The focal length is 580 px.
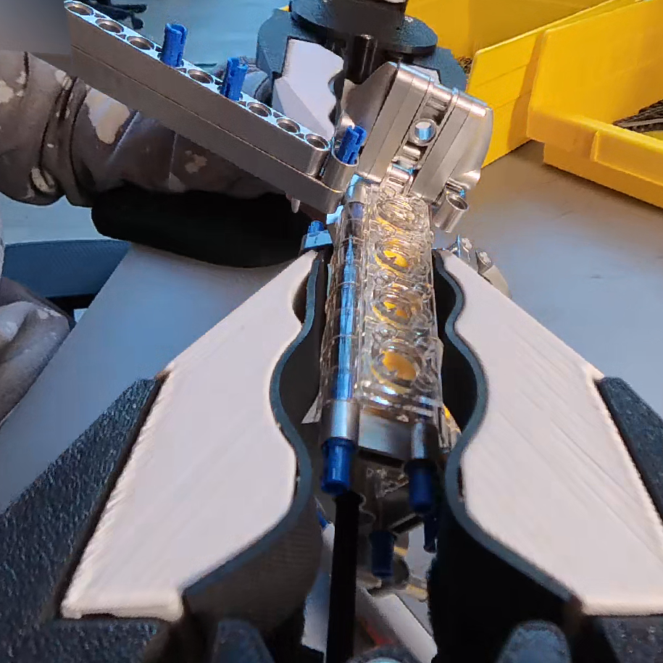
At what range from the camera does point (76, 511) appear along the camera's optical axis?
3.03 inches

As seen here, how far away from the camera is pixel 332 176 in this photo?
0.154m

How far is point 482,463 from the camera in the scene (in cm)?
7.9

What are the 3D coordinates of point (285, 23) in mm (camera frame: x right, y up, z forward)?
(-20, 143, 272)

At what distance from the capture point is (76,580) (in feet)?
0.226

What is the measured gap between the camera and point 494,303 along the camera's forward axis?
11.3cm

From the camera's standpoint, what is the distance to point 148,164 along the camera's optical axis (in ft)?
1.328

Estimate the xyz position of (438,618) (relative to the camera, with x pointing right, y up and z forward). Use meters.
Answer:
(0.036, -0.093, 0.189)

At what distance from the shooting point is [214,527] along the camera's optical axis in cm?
7.3

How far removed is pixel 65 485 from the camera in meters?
0.081

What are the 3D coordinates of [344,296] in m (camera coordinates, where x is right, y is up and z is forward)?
(0.004, 0.008, 0.127)

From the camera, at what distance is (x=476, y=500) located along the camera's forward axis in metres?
0.074
